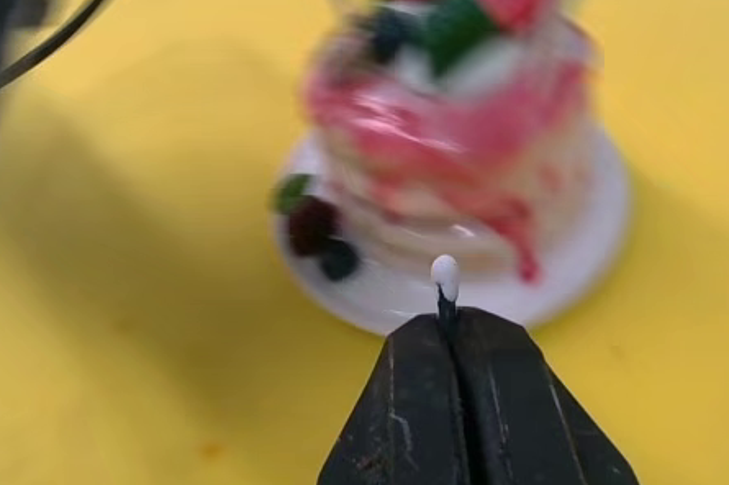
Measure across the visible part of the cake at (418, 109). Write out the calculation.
Physical size ≈ 7.8 cm
Edges: (307, 108), (587, 112)
Size in the image = sqrt((587 - 307)^2 + (112 - 108)^2) = 280 px
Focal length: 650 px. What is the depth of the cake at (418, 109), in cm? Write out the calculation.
Distance from the camera = focal length * physical size / size in the image = 650 * 7.8 / 280 = 18.1 cm
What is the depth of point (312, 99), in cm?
18.3
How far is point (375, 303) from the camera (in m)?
0.206
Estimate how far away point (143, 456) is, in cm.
19.3
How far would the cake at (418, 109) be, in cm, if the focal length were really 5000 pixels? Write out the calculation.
Distance from the camera = focal length * physical size / size in the image = 5000 * 7.8 / 280 = 139.3 cm
